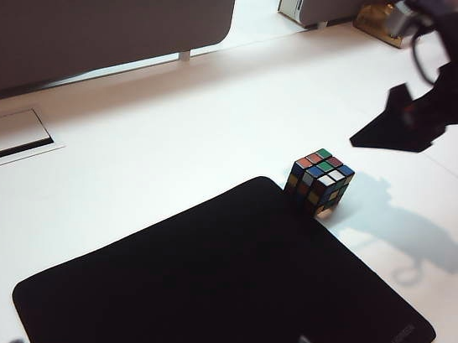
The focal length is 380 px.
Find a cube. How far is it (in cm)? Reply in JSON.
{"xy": [319, 179], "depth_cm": 48.4}
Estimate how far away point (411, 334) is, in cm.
41.2
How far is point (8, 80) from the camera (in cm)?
60.1
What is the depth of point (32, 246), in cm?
44.2
